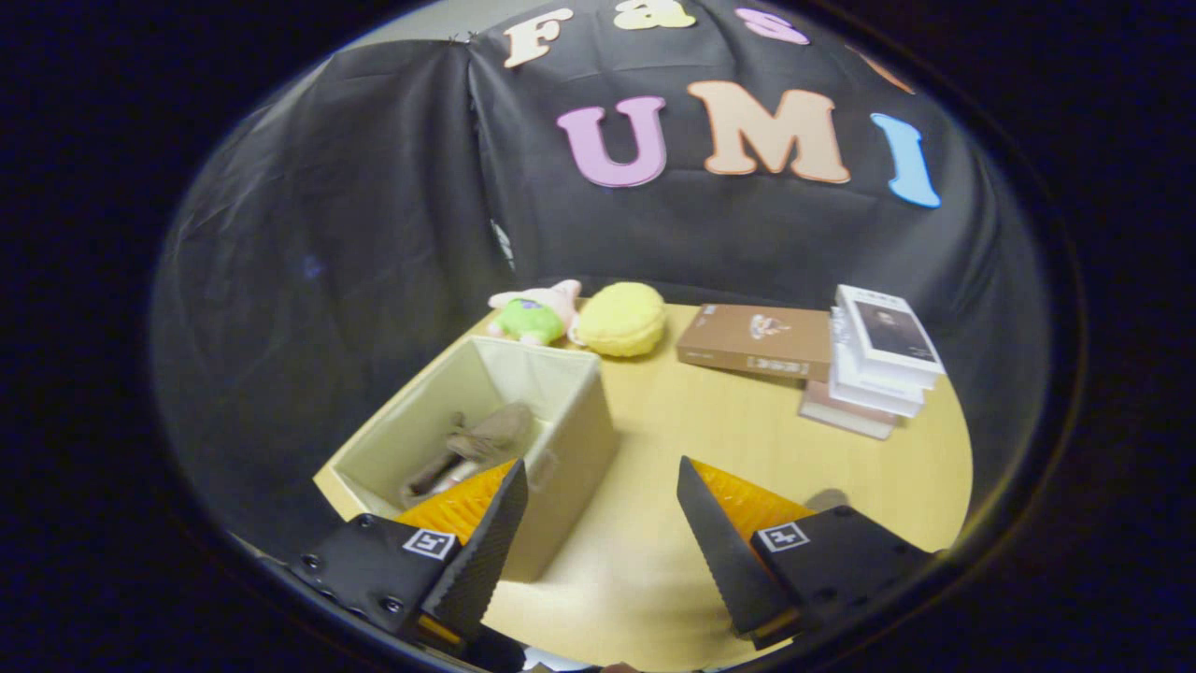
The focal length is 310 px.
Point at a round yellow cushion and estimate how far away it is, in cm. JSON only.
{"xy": [620, 321], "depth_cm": 52.3}
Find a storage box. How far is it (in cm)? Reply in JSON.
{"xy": [761, 339], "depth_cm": 46.6}
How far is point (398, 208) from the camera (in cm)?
62.6
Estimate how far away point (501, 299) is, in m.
0.70
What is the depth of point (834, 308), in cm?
49.4
